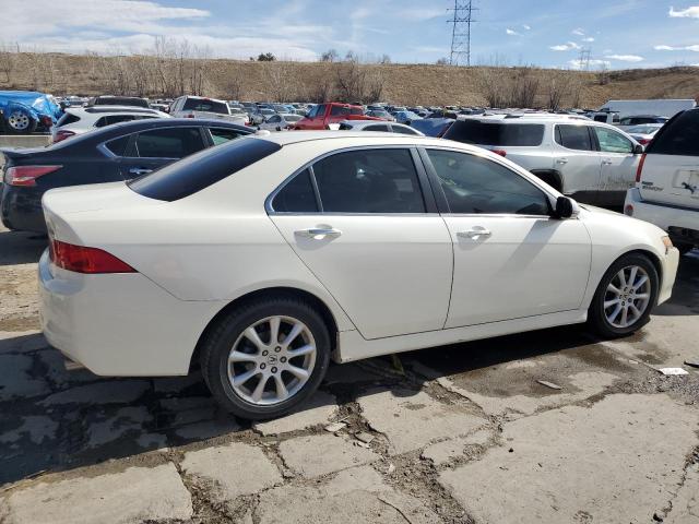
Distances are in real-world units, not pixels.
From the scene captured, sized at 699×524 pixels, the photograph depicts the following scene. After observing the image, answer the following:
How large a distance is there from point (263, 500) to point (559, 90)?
86.0m

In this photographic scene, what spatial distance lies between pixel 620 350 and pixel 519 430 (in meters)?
1.72

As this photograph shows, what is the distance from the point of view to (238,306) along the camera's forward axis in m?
3.11

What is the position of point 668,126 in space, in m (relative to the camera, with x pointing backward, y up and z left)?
(-6.53, 1.55, -3.64)

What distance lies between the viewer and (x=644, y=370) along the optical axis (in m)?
4.24

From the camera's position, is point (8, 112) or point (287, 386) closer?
point (287, 386)

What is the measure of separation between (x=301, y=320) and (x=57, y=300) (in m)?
1.28

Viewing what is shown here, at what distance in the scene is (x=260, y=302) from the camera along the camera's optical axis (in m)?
3.13

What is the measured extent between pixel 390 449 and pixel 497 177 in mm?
2083

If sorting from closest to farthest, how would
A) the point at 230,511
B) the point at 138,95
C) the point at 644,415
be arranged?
the point at 230,511 → the point at 644,415 → the point at 138,95

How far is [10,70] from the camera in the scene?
261ft

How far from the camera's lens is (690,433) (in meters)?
3.38

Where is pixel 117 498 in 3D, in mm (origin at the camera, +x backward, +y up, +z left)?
(-2621, -1081, 1061)

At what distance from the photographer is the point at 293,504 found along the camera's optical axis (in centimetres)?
264

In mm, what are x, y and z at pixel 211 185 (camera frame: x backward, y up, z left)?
(-3275, 440, 790)

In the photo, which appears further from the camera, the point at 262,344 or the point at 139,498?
the point at 262,344

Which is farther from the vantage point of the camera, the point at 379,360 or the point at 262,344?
the point at 379,360

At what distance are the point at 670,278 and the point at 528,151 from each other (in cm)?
465

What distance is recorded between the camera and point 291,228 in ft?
10.6

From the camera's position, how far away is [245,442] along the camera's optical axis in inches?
122

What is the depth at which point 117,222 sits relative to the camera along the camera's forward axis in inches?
117

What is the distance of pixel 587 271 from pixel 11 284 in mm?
5270

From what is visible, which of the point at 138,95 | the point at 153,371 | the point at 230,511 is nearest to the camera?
the point at 230,511
